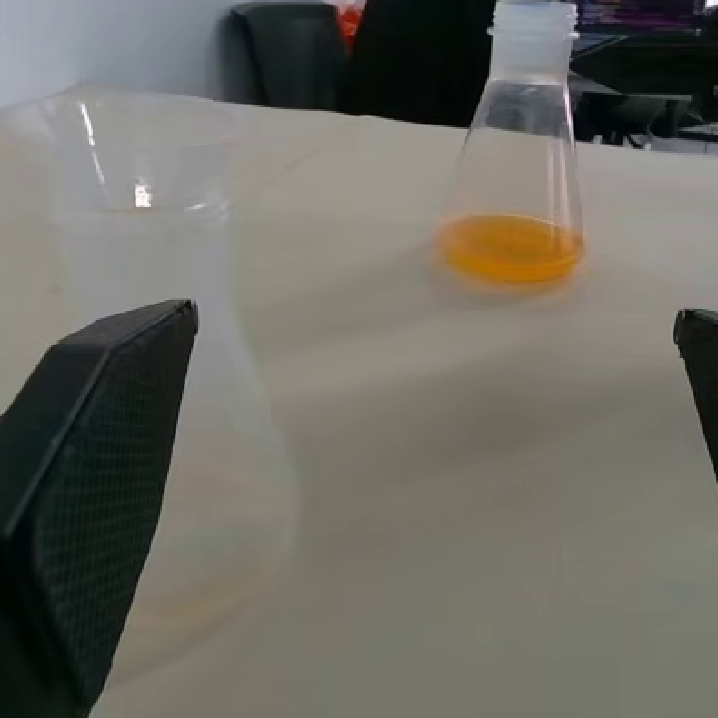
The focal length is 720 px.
real length of the orange liquid at pixel (518, 249)? I need it in m. No need to be exact.
Answer: Roughly 0.08 m.
depth of the orange liquid at pixel (518, 249)
I need it in m. No need to be exact.
Answer: The camera is 0.38 m from the orange liquid at pixel (518, 249).
